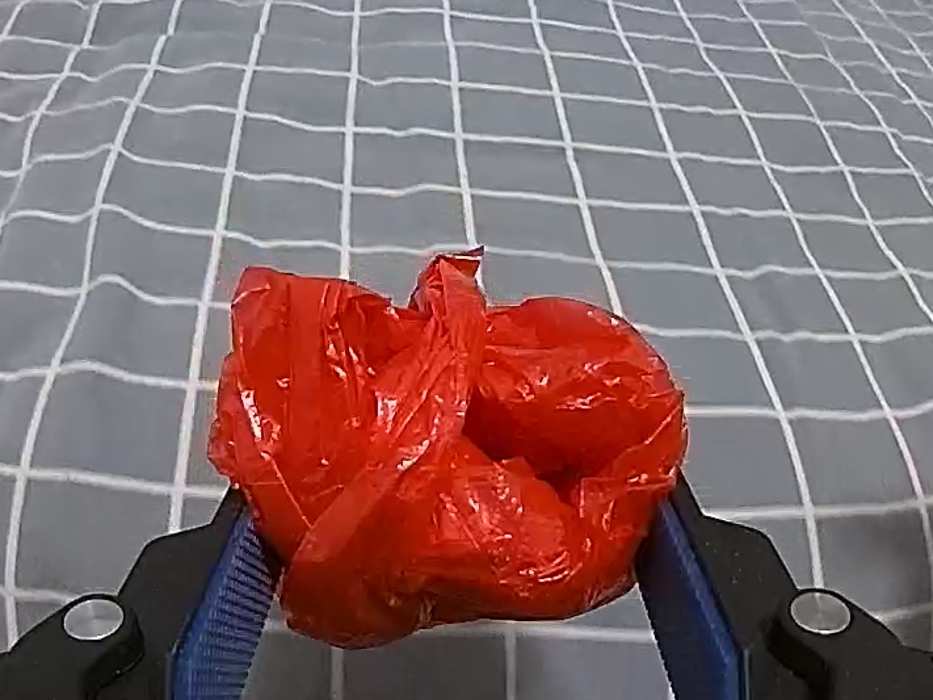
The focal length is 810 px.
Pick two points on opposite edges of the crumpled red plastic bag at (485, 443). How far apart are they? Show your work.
Real span: about 6.2 cm
Opposite edges: (215, 466), (688, 427)
Apparent span = sqrt((688 - 215)^2 + (466 - 427)^2) = 475 px
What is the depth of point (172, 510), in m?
0.216
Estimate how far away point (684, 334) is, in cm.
28.3
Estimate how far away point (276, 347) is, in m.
0.102
